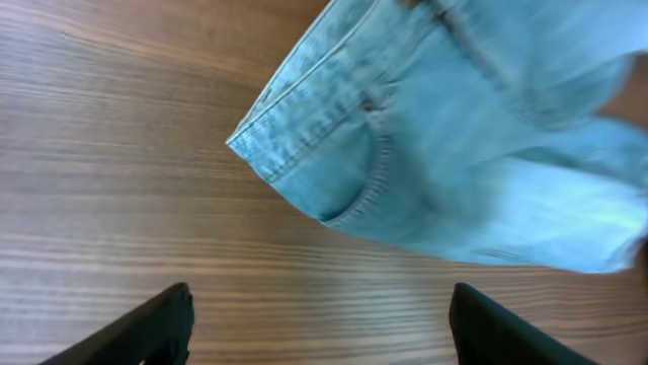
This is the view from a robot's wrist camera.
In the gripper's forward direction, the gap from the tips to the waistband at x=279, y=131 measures 16 cm.
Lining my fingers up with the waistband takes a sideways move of 3 cm to the left.
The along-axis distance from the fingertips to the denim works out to 20 cm.
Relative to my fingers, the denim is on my right.
